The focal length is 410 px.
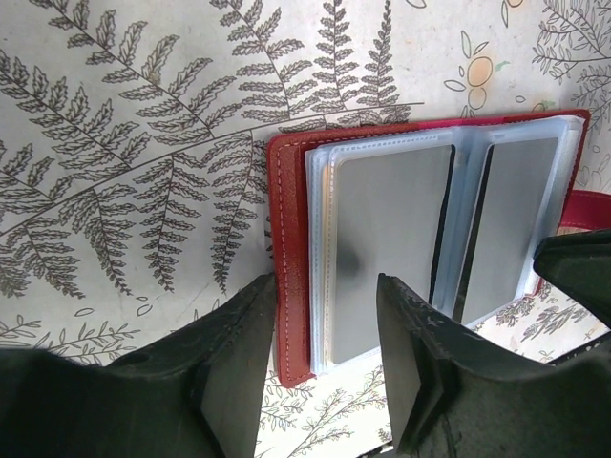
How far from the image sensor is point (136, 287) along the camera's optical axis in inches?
5.24

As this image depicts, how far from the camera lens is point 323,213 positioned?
0.452ft

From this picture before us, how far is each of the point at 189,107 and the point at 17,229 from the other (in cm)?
5.6

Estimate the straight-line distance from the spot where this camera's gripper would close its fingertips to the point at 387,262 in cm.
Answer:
2.6

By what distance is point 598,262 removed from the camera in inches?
6.61

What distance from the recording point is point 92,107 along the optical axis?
0.109 metres

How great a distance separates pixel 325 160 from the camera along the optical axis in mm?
130

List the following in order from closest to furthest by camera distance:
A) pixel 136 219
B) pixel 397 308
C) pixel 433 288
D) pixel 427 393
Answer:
1. pixel 427 393
2. pixel 397 308
3. pixel 136 219
4. pixel 433 288

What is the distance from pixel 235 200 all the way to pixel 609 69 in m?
0.186

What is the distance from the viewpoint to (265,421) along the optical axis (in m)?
0.181

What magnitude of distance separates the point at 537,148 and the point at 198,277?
14.6cm

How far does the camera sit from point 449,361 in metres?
0.069

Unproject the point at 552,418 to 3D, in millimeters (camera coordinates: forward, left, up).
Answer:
(36, -23, -18)

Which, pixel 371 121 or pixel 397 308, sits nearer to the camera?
pixel 397 308

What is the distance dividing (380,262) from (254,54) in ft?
0.281

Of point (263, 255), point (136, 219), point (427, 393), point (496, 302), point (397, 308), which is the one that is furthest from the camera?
point (496, 302)

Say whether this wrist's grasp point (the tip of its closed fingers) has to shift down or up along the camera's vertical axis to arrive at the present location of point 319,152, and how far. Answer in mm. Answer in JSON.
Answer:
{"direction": "up", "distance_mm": 44}

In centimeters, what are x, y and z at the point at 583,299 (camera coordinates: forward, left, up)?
(18.1, -13.0, -3.3)

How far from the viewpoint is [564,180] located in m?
0.184

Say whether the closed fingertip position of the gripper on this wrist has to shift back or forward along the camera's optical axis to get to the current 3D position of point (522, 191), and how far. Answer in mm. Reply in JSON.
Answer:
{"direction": "forward", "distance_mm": 26}

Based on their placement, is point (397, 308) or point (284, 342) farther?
point (284, 342)

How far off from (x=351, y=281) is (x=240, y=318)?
0.212ft

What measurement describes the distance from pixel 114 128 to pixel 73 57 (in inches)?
0.72

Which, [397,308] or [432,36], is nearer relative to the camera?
[397,308]

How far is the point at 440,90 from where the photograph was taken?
15.0 centimetres

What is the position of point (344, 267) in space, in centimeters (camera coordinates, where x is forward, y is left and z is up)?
(15.0, -1.4, -1.4)

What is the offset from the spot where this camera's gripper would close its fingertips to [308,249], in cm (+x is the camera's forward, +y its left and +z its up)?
(-0.3, 0.7, 1.3)
